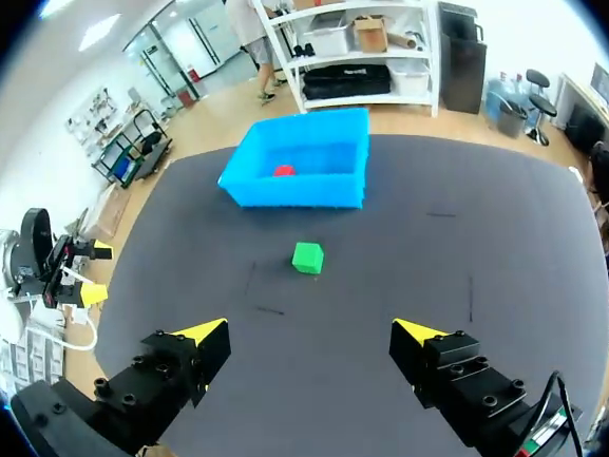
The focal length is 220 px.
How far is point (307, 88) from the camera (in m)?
1.474
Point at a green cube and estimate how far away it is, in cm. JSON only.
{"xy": [309, 255], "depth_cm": 27.6}
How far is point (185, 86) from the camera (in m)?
2.630
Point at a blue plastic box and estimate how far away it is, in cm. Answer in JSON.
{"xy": [323, 143], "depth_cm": 39.9}
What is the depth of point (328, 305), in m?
0.270
